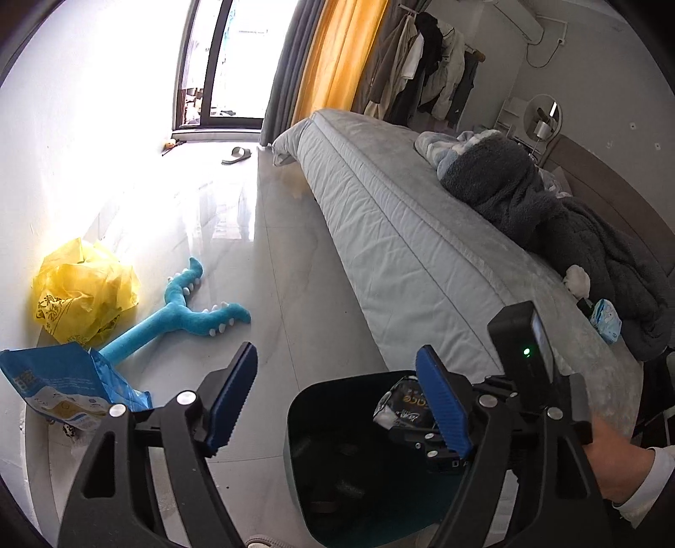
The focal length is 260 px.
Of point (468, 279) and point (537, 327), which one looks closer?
point (537, 327)

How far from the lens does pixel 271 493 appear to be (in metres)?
0.372

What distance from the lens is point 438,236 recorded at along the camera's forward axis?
372 mm

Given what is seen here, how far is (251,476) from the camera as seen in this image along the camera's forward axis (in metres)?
0.389

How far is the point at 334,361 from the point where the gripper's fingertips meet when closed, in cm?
53.6

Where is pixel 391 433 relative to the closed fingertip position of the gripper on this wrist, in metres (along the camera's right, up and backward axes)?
(0.050, -0.102, -0.067)

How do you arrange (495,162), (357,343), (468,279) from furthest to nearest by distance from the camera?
1. (357,343)
2. (495,162)
3. (468,279)

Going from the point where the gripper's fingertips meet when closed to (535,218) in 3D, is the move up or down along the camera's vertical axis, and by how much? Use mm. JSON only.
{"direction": "up", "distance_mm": 140}

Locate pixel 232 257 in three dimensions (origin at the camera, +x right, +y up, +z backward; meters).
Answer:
(-0.339, 0.074, -0.807)

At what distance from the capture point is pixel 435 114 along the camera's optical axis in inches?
66.97

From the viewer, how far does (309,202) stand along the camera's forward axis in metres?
1.178

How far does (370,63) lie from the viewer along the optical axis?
1.358 m

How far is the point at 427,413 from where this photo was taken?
0.203 m

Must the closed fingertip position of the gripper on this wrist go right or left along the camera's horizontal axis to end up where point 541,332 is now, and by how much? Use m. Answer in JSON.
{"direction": "right", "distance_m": 0.142}

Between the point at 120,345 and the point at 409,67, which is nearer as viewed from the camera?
the point at 120,345

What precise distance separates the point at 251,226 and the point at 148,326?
1.854ft

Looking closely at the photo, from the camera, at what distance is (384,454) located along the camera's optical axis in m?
0.434

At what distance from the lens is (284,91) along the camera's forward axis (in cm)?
135.8

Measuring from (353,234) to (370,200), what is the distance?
0.268 ft

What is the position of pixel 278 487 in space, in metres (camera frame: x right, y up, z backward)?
(-0.114, -0.415, -0.386)

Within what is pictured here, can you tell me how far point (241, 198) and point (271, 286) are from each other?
21.60 inches

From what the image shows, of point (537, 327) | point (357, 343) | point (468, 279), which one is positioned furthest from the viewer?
point (357, 343)

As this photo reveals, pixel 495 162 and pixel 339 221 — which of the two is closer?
pixel 495 162

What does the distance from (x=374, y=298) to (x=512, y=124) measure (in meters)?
2.685

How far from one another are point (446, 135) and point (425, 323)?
53.2cm

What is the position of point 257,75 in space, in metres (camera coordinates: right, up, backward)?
(-0.612, 1.599, -1.497)

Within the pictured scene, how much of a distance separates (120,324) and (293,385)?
50.0 cm
